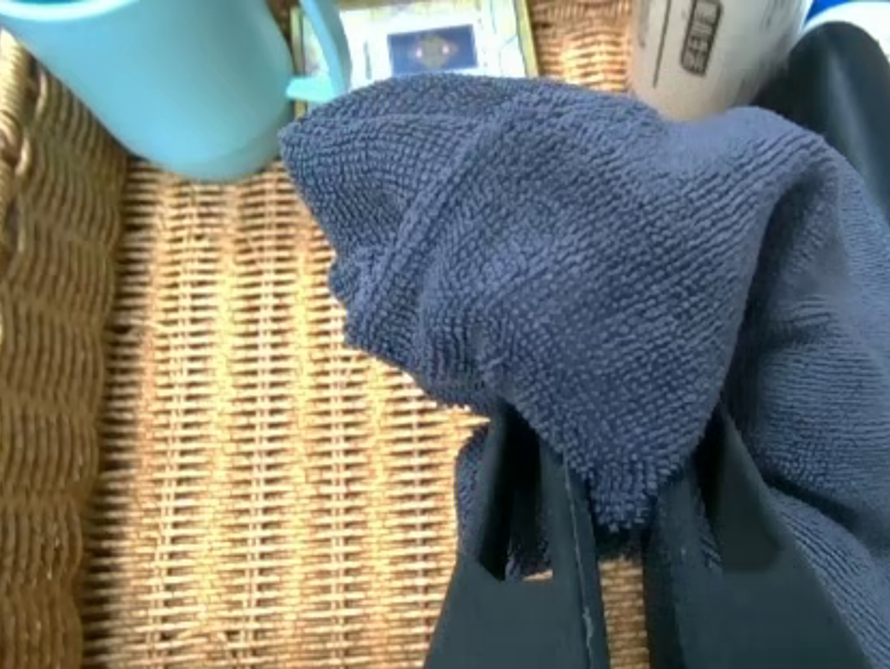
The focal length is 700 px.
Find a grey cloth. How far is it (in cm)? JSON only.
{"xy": [618, 267], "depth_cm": 8.8}
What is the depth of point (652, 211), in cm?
8.7
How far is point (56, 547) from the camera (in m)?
0.225
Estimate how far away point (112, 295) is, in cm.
26.8
